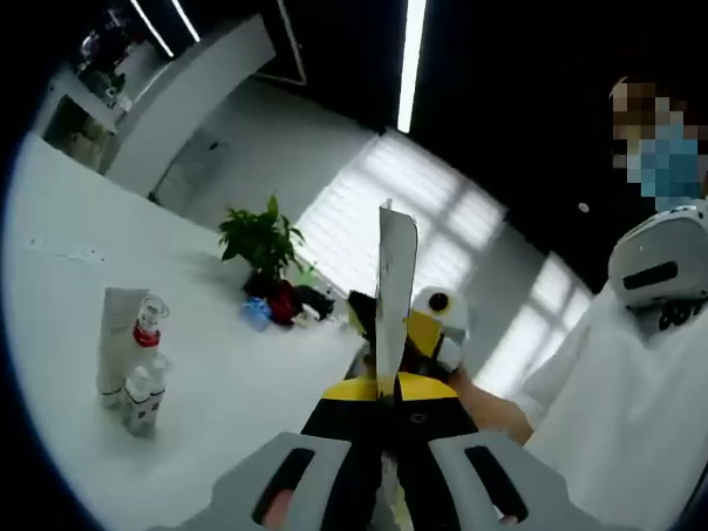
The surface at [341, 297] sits 2.29 m from the camera.
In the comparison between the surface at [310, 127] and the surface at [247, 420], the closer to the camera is the surface at [247, 420].
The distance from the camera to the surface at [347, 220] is 2.39 m.
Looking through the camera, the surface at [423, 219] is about 2.34 m away.
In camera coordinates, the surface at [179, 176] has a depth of 2.53 m.
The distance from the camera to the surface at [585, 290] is 2.09 m.
